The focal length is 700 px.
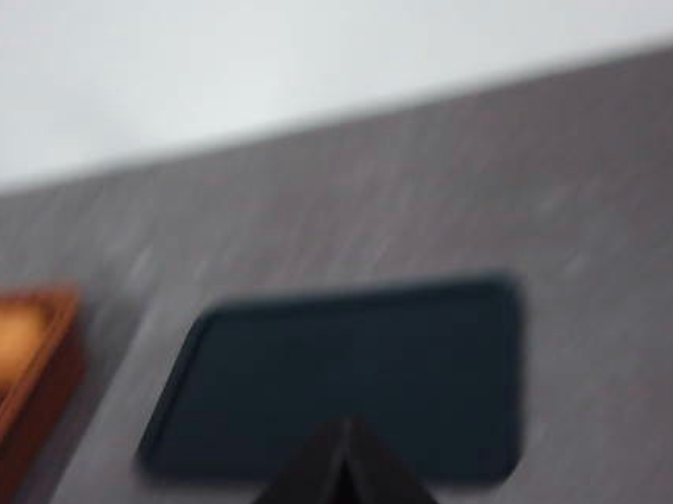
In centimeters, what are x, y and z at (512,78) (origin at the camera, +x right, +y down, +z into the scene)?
(17.3, -17.0, 69.4)

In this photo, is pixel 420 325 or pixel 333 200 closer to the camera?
pixel 420 325

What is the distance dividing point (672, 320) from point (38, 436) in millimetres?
458

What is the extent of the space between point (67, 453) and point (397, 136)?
0.408 meters

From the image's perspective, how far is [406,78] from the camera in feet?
2.384

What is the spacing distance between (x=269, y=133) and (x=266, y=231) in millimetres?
184

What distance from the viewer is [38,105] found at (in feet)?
2.791

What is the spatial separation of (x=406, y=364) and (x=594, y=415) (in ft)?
0.408

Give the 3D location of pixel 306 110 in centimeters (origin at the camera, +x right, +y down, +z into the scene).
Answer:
(-3.3, -15.6, 77.8)

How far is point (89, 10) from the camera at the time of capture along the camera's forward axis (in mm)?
745

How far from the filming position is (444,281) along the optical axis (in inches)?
20.48

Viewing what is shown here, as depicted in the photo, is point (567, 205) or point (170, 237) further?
point (170, 237)

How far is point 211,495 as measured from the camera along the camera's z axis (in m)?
0.457

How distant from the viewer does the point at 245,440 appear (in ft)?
1.558

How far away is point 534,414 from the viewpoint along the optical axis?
415 mm

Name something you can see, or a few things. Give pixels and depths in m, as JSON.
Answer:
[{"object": "black tray", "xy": [344, 375], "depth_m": 0.486}]

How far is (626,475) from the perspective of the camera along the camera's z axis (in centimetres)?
36.9

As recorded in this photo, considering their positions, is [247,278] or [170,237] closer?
[247,278]
